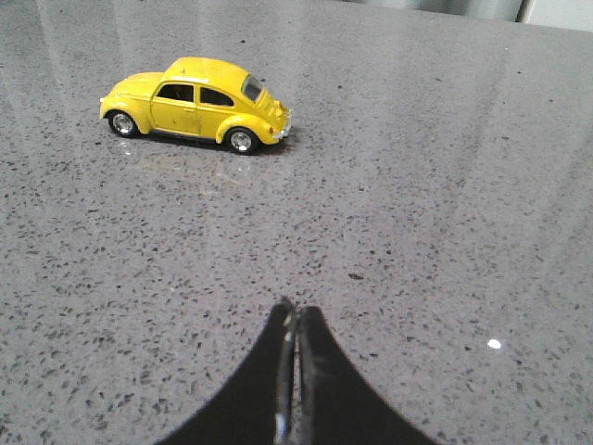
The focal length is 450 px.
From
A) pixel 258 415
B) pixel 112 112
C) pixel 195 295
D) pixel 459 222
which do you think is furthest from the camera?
pixel 112 112

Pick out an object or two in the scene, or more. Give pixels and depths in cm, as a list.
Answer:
- yellow beetle (196,104): 25.0 cm

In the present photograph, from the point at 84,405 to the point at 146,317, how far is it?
3.5 centimetres

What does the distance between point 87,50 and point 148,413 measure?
1.072 feet

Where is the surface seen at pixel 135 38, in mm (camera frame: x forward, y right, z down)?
(403, -145, -153)

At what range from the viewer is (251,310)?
17.3cm

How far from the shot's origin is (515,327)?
0.577 feet

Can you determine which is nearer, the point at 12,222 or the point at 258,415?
the point at 258,415

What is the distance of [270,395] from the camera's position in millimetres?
73

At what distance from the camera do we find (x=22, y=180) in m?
0.23

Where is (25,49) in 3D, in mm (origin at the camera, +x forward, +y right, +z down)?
(362, -217, -129)

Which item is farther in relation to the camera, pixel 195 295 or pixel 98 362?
pixel 195 295

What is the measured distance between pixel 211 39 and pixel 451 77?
21.7 centimetres

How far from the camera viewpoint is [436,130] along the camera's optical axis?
1.009 feet

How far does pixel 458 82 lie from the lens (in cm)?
38.3

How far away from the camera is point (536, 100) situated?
0.36 meters

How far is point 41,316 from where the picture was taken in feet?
0.54

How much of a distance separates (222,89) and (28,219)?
11.3 cm
